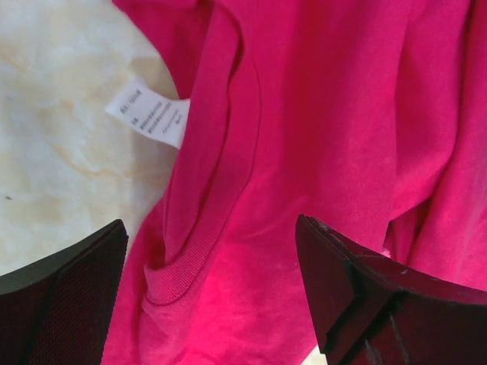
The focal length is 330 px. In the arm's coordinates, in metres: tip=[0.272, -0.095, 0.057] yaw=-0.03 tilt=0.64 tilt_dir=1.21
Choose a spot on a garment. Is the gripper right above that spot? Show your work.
Garment: at (358, 127)
Where the gripper would land: (202, 204)
Offset right in the picture: about 0.078 m
Offset up in the picture: about 0.041 m
Picture right, in the arm's axes = (cos(yaw), sin(yaw)) = (cos(-0.03), sin(-0.03)) = (1.000, -0.030)
Picture up, in the arm's axes = (-sin(yaw), cos(yaw)) = (0.030, 1.000)
Move = offset right * picture right + offset up * picture up = 0.078 * (1.000, -0.030) + 0.041 * (0.030, 1.000) = (0.079, 0.039) m
Goal = tip + move = (0.272, -0.095) + (0.079, 0.039) = (0.351, -0.056) m
Distance to move = sqrt(0.079^2 + 0.039^2) = 0.088 m
Lined up (within 0.02 m)? 0.088 >= 0.02, so no
